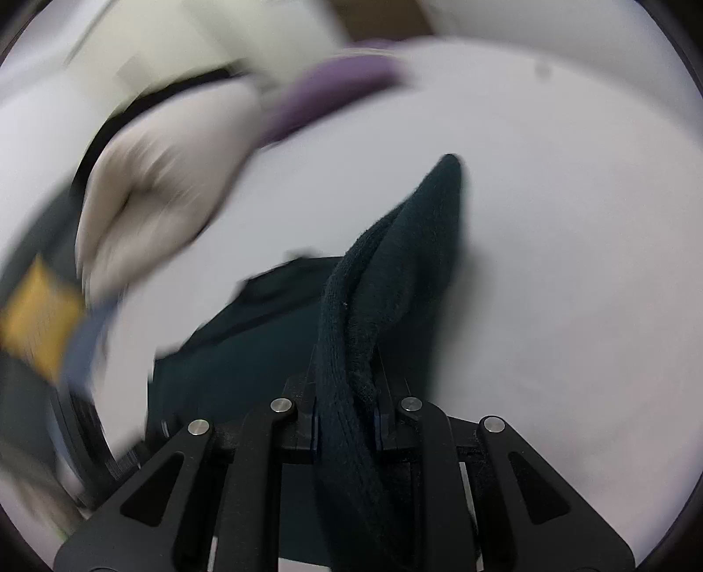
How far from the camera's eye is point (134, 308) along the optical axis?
0.563m

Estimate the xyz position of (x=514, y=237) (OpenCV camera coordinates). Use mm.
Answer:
(137, -39, 187)

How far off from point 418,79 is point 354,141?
0.291m

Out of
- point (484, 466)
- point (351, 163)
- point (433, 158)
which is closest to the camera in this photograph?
point (484, 466)

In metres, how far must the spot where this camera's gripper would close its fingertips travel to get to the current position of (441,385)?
0.073

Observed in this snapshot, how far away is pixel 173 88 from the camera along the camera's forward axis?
55.9cm

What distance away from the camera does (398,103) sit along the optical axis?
1.441 ft

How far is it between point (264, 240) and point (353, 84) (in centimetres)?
45.4

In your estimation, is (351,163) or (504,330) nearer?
(504,330)

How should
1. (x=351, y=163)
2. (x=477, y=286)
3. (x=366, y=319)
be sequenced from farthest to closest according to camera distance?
(x=351, y=163) → (x=477, y=286) → (x=366, y=319)

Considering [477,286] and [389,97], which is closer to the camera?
[477,286]

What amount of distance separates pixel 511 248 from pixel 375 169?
0.215m

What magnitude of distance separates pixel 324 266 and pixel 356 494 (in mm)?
222

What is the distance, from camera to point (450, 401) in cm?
15.0

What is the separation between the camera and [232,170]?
0.613 metres

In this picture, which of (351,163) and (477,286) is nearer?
(477,286)

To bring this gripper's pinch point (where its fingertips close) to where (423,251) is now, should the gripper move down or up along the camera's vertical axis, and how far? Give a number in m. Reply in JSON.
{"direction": "up", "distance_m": 0.053}

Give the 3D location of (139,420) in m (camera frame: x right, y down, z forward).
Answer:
(-0.327, 0.215, 0.295)

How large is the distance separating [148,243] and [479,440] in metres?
0.758

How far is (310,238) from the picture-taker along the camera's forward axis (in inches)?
12.46

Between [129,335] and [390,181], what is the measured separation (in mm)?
645

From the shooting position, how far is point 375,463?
2.67 inches

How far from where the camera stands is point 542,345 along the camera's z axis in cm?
13.7

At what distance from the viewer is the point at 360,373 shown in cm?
9.1

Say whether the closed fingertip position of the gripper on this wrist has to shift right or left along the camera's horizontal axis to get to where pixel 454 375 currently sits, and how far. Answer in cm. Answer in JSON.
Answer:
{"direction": "right", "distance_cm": 6.9}

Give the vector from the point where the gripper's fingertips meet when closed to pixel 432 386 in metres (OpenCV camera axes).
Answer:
(0.055, 0.029, 0.030)

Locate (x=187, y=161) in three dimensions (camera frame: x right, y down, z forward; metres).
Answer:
(-0.326, -0.254, 0.447)
